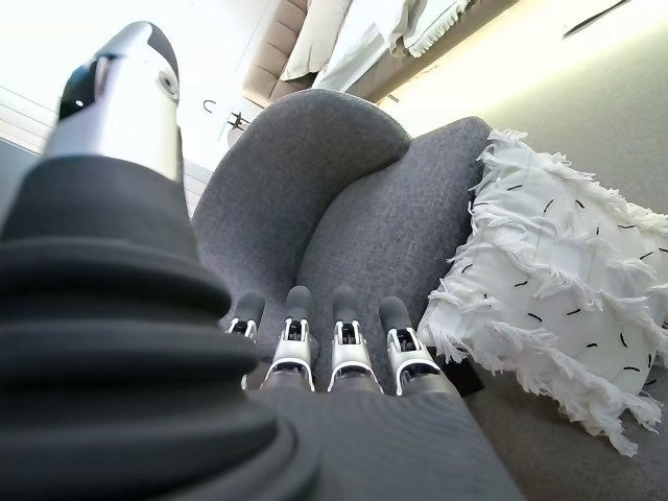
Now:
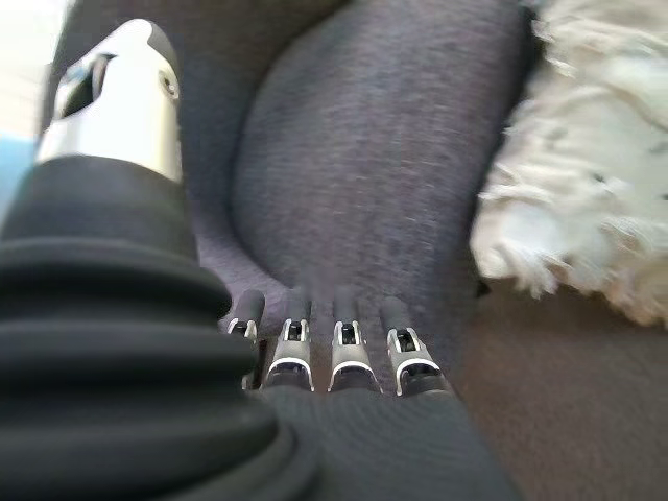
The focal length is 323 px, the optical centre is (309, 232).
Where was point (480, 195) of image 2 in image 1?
[428, 295]
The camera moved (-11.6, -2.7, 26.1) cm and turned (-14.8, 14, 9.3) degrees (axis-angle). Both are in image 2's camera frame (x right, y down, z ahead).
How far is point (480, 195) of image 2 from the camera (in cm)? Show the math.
Same point in image 1: (428, 295)
Lens distortion: small
Corrected for the turn = (428, 295) rotated by (14.8, -14, -9.3) degrees = (345, 197)
Disparity in x = 345 − 480 = -135 px
Pixels from centre = 345 − 309 = 36 px
Depth = (focal length × move right − pixels from centre × move ahead) / disparity = (323 × (-11.6) − 36 × 26.1) / (-135) = (-3746.8 − 939.6) / (-135) = -4686.4 / (-135) = 34.7 cm
